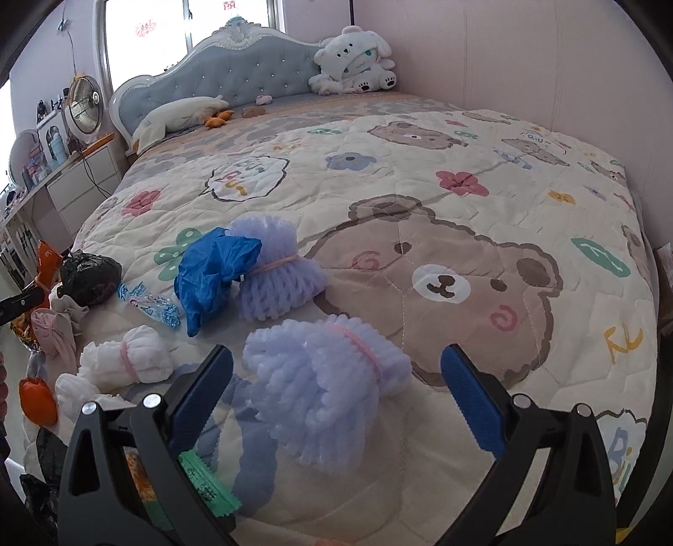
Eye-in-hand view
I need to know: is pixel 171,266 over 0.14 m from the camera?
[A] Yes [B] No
A

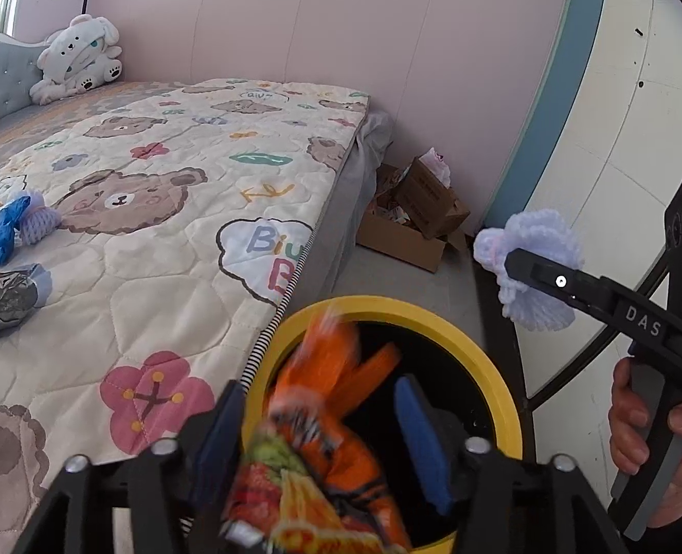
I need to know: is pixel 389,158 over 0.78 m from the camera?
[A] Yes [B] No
A

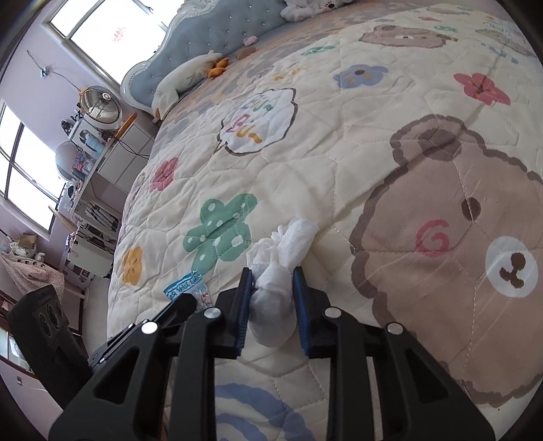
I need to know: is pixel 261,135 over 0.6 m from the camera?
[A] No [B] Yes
A

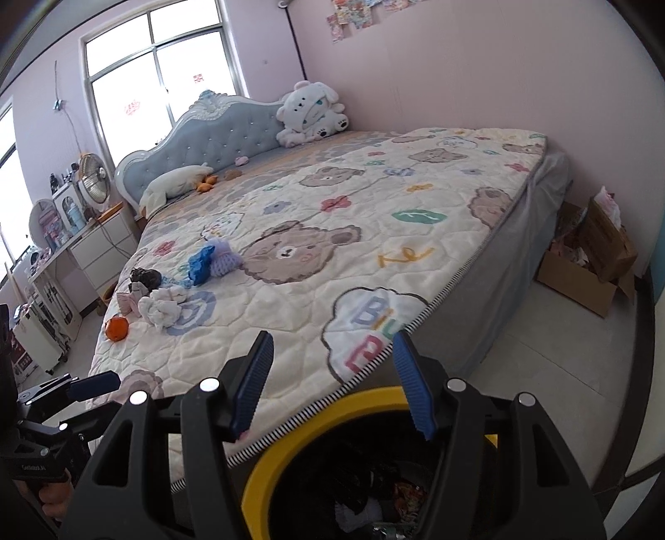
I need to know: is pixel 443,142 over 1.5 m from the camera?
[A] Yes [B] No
B

